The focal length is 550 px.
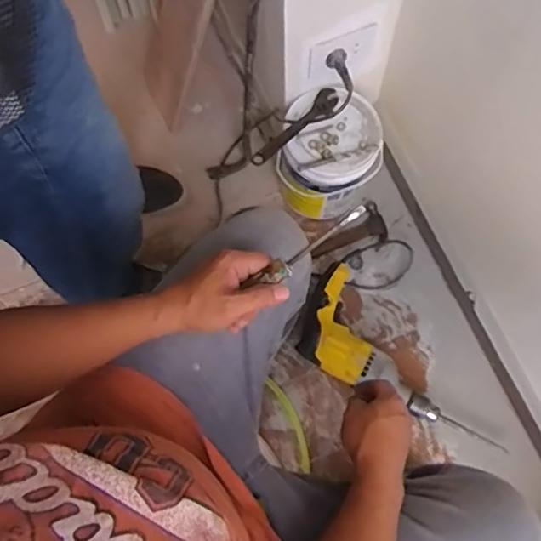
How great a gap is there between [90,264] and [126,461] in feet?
1.286

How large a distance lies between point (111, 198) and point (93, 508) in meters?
0.388

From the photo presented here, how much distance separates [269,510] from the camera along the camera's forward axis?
0.550m

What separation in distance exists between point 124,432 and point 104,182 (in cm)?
28.5

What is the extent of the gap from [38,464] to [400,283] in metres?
0.842

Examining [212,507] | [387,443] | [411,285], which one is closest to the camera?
[212,507]

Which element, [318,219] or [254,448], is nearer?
[254,448]

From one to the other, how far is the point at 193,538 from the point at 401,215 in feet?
2.764

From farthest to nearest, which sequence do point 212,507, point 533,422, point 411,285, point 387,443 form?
point 411,285 → point 533,422 → point 387,443 → point 212,507

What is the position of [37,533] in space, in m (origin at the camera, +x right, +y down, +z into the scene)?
(-0.126, 0.143, 0.300)

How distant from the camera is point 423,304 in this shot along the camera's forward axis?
1.063m

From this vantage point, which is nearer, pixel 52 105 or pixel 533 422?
pixel 52 105

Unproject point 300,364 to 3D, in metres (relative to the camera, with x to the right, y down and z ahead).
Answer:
(0.058, 0.180, 1.057)

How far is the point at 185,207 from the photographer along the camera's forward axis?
3.752 ft

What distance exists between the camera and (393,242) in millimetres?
1084

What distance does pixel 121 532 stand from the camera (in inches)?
14.42

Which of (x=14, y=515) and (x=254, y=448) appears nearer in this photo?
(x=14, y=515)

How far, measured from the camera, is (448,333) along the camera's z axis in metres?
1.037

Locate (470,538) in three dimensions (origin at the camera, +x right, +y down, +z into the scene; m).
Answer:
(0.192, 0.258, 0.530)

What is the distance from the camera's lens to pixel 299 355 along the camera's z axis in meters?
1.060

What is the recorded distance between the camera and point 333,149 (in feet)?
3.078

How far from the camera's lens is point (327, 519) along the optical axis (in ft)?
1.784

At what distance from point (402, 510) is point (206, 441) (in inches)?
8.26
